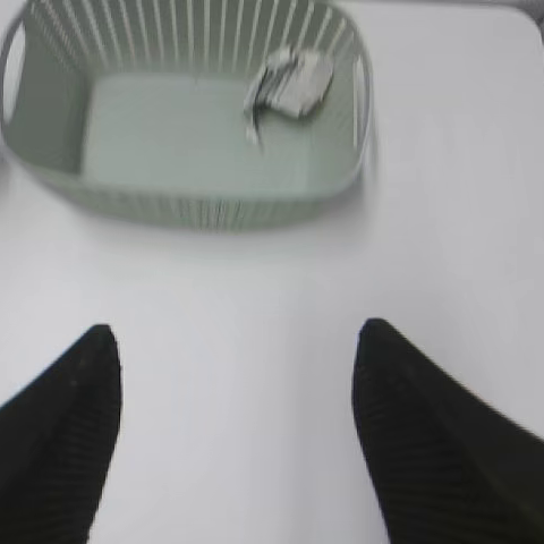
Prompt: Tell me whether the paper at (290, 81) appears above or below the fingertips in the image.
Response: above

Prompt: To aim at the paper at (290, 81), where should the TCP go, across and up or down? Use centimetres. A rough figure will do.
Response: 4 centimeters right / 2 centimeters up

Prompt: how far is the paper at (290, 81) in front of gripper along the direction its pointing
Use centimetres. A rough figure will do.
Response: approx. 28 centimeters

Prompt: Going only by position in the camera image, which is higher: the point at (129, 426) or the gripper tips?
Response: the gripper tips

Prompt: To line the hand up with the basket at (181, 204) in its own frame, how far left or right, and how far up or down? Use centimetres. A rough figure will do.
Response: 3 centimeters left / 3 centimeters down

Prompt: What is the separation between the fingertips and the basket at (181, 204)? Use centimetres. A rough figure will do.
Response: approx. 20 centimeters

